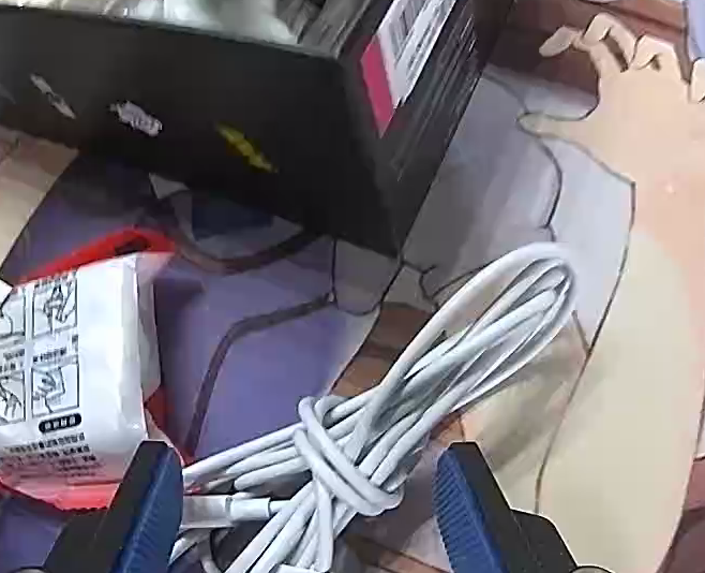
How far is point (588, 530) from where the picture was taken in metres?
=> 0.127
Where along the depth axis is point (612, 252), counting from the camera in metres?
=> 0.149
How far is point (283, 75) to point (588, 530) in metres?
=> 0.109
